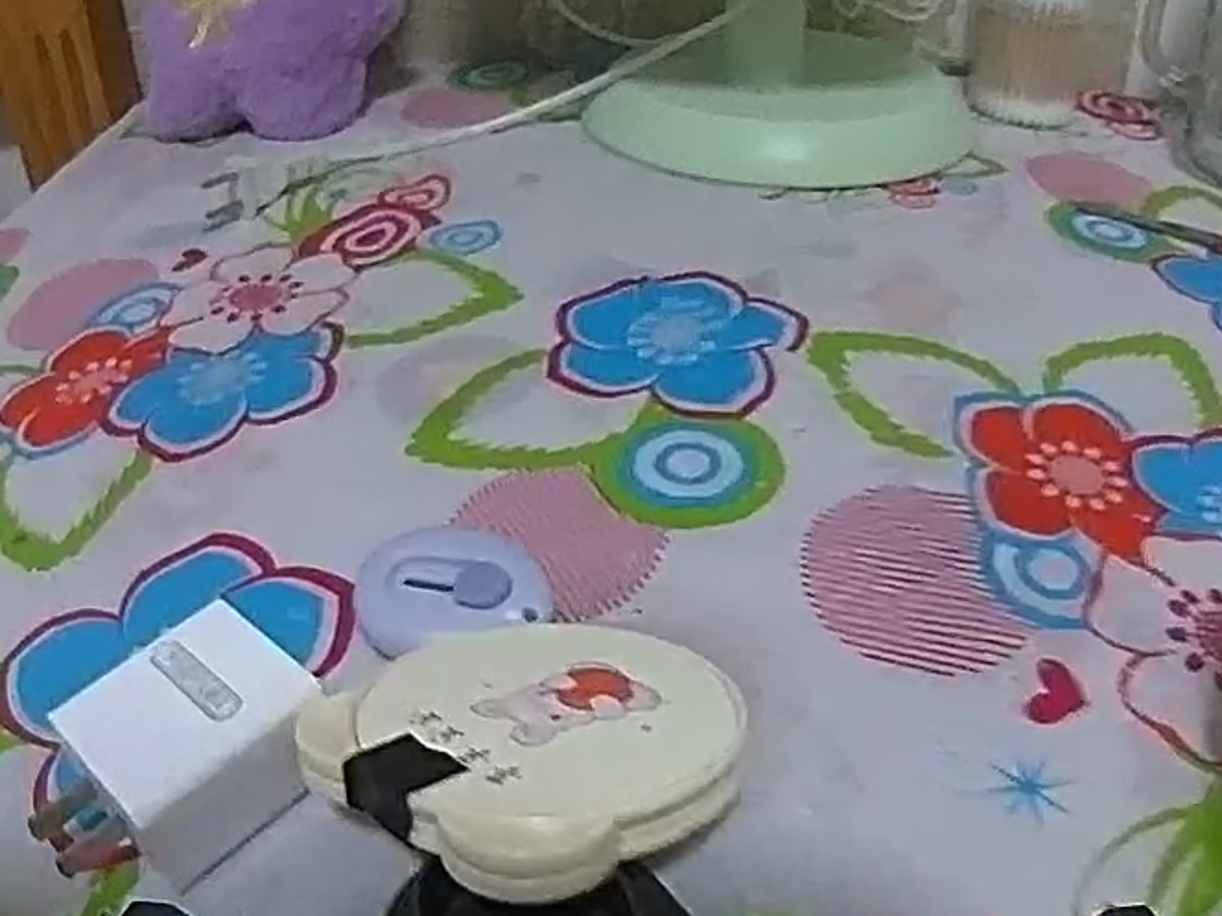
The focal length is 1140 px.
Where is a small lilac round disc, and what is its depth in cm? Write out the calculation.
Pixel: (450, 588)
Endpoints: (358, 604), (537, 562)
Apparent size = sqrt((537 - 358)**2 + (604 - 562)**2) = 184 px
Actual size ~ 4.1 cm
Distance = focal length * actual size / apparent size = 1140 * 4.1 / 184 = 25.4 cm
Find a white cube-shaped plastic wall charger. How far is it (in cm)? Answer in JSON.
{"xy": [176, 754], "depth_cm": 19.5}
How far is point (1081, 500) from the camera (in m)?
0.280
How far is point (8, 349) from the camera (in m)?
0.354
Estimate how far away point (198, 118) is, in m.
0.480
